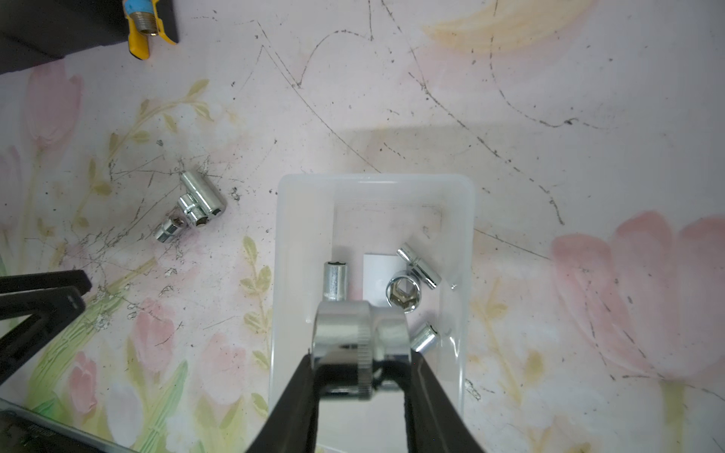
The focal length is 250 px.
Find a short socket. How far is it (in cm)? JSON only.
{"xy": [197, 218], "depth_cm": 24.2}
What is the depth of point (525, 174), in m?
0.18
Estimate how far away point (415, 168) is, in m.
0.20
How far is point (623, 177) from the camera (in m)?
0.17
